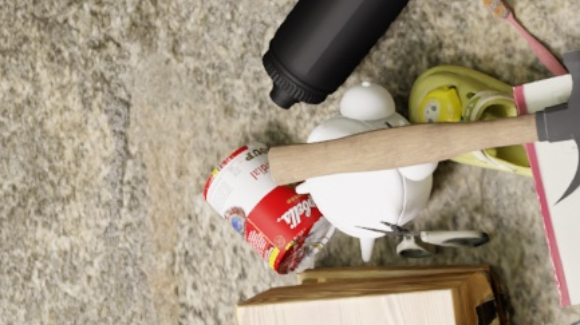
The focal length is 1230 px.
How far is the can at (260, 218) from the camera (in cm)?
129.2
